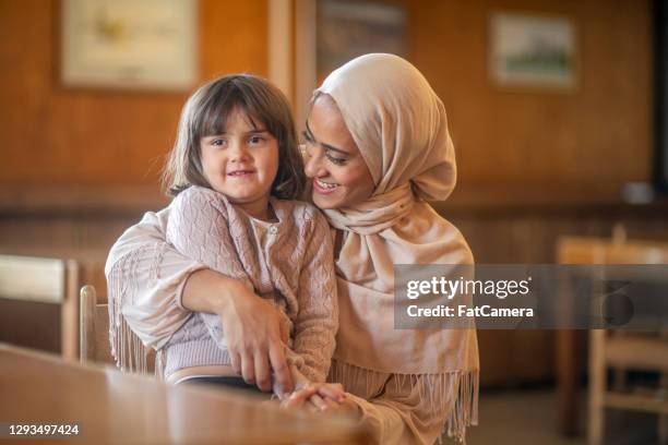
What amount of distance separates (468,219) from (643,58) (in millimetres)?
1835

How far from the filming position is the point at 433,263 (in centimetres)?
192

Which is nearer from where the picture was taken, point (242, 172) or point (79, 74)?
point (242, 172)

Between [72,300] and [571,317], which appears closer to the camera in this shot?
[72,300]

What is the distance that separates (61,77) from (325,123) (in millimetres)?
2998

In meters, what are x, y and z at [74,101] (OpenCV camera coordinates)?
(-1.13, -0.52, 4.67)

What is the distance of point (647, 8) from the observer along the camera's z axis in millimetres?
6574

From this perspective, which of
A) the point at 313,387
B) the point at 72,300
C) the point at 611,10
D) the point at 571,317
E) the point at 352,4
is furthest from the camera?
the point at 611,10

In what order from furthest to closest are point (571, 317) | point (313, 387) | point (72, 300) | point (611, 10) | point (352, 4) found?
point (611, 10) → point (352, 4) → point (571, 317) → point (72, 300) → point (313, 387)

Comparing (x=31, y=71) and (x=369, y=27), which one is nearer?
(x=31, y=71)

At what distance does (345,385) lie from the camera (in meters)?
1.89

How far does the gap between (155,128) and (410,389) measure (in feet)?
10.5

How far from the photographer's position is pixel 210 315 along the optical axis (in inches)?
67.7

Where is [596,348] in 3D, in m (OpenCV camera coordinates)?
(1.16, 0.55, 4.73)

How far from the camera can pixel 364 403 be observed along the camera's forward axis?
5.69 ft

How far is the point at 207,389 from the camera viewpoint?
1.33 meters

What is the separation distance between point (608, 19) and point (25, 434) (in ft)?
19.0

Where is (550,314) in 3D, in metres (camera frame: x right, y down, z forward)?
(0.69, 0.29, 3.43)

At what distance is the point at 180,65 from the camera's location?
4.89m

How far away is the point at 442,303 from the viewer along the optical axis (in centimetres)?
191

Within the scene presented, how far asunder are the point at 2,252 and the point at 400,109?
7.16ft

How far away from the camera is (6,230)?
4379 millimetres

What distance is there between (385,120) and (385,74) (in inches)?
3.4
